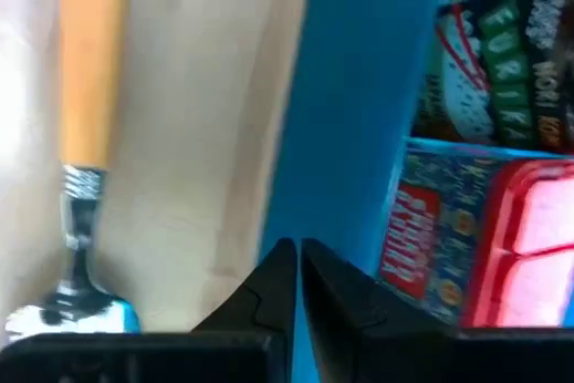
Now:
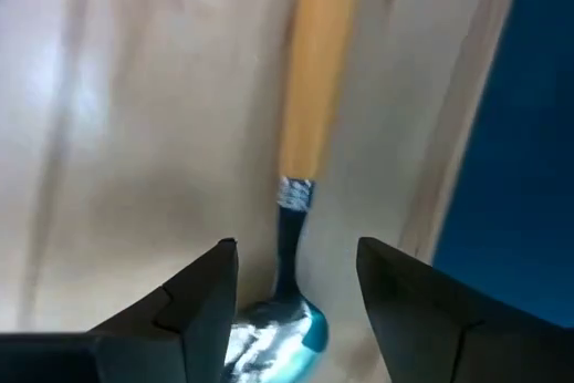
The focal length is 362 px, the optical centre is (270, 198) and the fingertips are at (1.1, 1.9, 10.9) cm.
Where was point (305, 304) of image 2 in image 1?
[105, 293]
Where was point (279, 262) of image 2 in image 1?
[69, 252]
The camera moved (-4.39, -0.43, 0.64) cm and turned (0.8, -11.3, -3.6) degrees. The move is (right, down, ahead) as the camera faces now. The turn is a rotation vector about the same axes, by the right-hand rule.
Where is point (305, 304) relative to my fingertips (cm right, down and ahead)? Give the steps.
Match in image 1: (105, 293)
Lens distortion: small
With the camera's turn undone = (105, 293) rotated by (-0.8, 11.3, 3.6) degrees = (179, 284)
Disparity in x = 179 - 305 = -126 px
Pixels from centre = 179 - 270 = -91 px
Depth = (focal length * move right - pixels from centre * move ahead) / disparity = (362 * (-4.39) - (-91) * 0.64) / (-126) = (-1589.18 - (-58.24)) / (-126) = -1530.94 / (-126) = 12.2 cm
Right of the camera = (x - centre x) * depth / focal length = (305 - 270) * 12.2 / 362 = 1.2 cm
Down from the camera = (y - centre y) * depth / focal length = (304 - 198) * 12.2 / 362 = 3.6 cm
From the fingertips = (right, down, depth) - fingertips = (1.2, 3.6, 12.2) - (1.1, 1.9, 10.9) = (0.1, 1.7, 1.3) cm
Between the fingers? no
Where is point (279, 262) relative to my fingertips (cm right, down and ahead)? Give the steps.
Match in image 1: (69, 252)
Lens distortion: small
With the camera's turn undone = (69, 252) rotated by (-0.8, 11.3, 3.6) degrees = (151, 243)
Disparity in x = 151 - 279 = -128 px
Pixels from centre = 151 - 270 = -119 px
Depth = (focal length * move right - pixels from centre * move ahead) / disparity = (362 * (-4.39) - (-119) * 0.64) / (-128) = (-1589.18 - (-76.16)) / (-128) = -1513.02 / (-128) = 11.8 cm
Right of the camera = (x - centre x) * depth / focal length = (279 - 270) * 11.8 / 362 = 0.3 cm
Down from the camera = (y - centre y) * depth / focal length = (262 - 198) * 11.8 / 362 = 2.1 cm
From the fingertips = (right, down, depth) - fingertips = (0.3, 2.1, 11.8) - (1.1, 1.9, 10.9) = (-0.8, 0.2, 0.9) cm
Between the fingers? maybe
